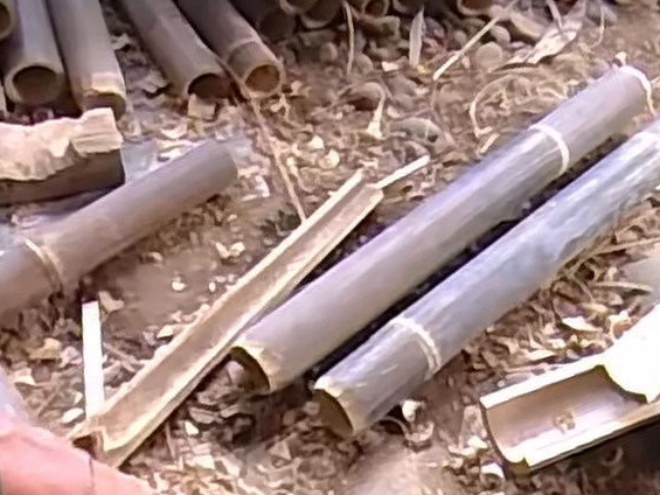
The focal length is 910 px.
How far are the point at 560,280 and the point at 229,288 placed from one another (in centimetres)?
33.1

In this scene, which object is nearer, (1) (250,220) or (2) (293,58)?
(1) (250,220)

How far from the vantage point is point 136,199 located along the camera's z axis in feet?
2.97

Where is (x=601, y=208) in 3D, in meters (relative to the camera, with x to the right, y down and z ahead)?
(0.276, -0.040, 0.918)

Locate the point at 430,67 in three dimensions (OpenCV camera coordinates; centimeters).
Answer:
(12.7, -22.8, 113.9)

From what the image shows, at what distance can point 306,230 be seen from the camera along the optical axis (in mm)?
905

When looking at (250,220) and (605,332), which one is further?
(250,220)

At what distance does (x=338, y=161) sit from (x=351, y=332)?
26.7cm

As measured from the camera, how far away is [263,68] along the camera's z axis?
1072 mm

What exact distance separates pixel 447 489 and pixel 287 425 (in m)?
0.14

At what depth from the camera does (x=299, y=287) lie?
0.84m

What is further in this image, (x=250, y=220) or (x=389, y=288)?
(x=250, y=220)

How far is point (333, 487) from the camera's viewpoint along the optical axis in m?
0.73

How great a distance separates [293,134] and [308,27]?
0.665ft

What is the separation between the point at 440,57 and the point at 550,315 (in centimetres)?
41.9

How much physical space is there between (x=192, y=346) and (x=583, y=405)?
0.34 metres

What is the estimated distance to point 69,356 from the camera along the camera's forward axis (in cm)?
82.6

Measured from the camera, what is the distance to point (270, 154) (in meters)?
1.01

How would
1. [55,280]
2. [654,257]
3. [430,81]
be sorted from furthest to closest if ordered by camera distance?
[430,81] → [654,257] → [55,280]

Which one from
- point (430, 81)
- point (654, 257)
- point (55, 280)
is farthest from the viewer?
point (430, 81)

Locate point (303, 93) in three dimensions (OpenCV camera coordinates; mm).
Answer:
(-33, -188, 1104)

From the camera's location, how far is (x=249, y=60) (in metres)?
1.08

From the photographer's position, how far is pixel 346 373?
75.8 cm
